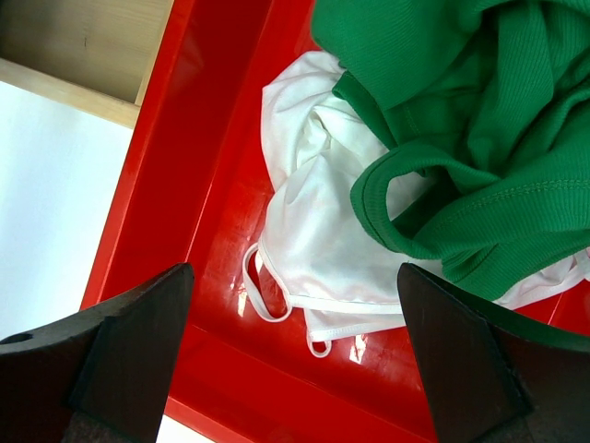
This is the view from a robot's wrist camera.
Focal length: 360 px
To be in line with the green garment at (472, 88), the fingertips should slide 9.8 cm to the right.
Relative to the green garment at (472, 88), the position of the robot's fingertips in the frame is lower.
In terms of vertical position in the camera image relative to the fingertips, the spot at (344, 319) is further down.
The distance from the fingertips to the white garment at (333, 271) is 8.0 cm.
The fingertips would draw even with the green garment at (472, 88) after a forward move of 10.4 cm.
